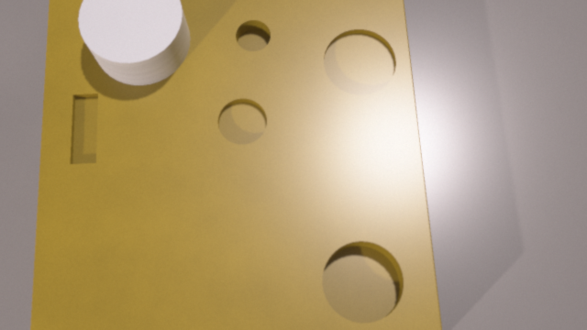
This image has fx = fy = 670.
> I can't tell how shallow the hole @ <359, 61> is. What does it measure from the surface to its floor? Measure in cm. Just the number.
0.3
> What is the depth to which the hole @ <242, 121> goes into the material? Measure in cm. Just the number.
0.4
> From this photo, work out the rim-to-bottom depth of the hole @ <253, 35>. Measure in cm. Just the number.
0.8
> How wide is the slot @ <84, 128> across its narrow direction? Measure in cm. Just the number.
1.0
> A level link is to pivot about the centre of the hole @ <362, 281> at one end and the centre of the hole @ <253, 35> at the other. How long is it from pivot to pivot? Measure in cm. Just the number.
11.2
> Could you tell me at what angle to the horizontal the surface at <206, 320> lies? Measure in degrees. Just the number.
0
